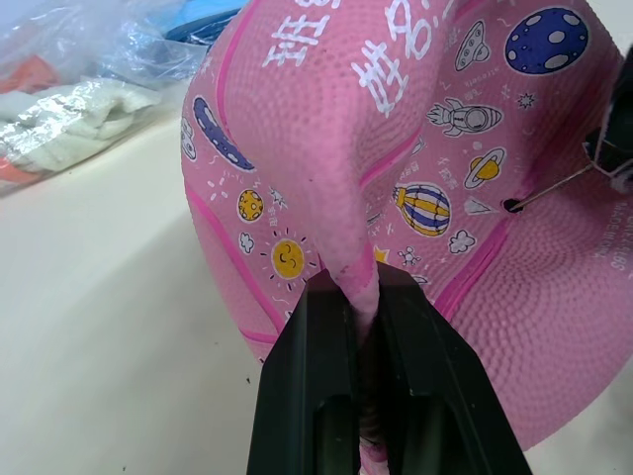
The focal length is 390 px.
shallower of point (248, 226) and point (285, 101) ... point (285, 101)
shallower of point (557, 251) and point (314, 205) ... point (314, 205)
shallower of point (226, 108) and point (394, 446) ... point (394, 446)
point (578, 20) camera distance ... 13.9 cm
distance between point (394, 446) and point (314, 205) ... 4.5 cm
